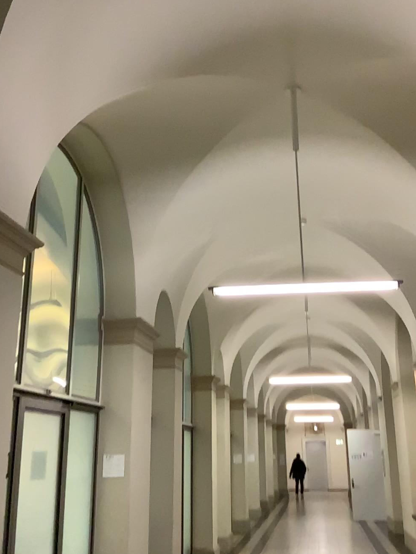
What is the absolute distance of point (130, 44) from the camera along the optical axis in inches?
176

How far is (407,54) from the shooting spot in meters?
4.77

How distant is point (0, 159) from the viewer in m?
3.87

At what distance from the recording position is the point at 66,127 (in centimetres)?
465

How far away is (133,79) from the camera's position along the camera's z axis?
4.91 m

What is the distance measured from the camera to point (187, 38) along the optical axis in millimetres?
4742
